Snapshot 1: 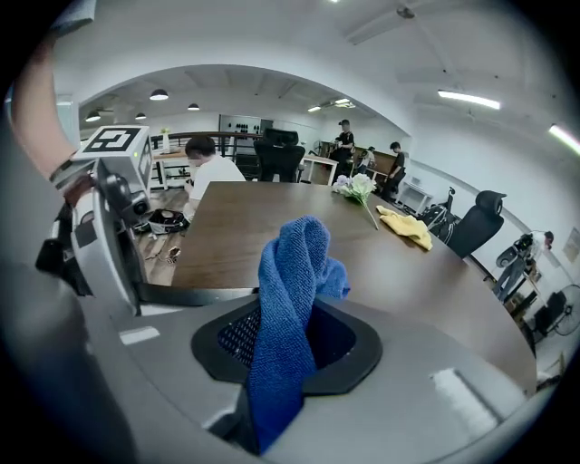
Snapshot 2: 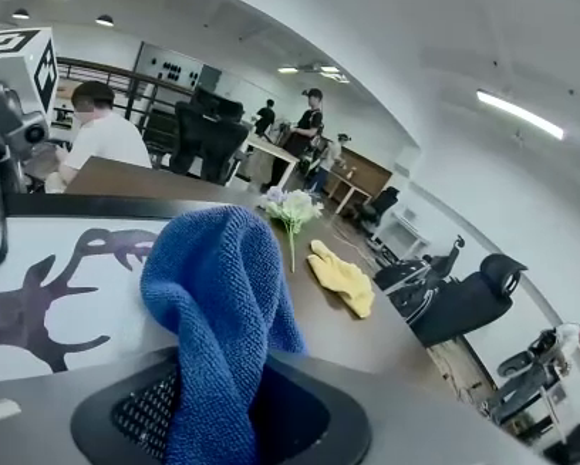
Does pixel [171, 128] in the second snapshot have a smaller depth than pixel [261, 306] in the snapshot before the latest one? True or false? False
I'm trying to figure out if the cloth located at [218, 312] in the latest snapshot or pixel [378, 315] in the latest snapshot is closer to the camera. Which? The cloth located at [218, 312] in the latest snapshot
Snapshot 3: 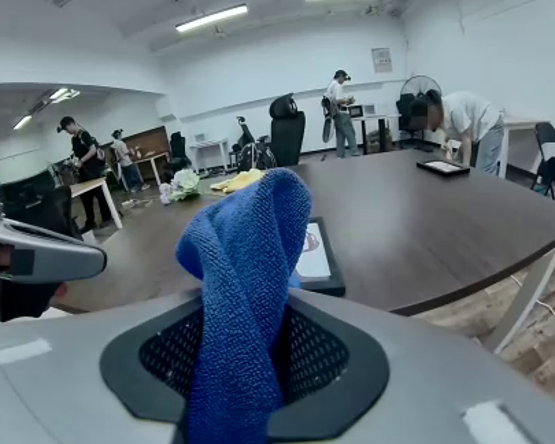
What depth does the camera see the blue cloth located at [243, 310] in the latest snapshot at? 8cm
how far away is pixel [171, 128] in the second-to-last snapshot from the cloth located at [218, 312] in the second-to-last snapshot 304cm
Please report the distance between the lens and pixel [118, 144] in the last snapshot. 348cm
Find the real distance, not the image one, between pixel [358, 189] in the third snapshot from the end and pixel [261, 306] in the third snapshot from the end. 52cm
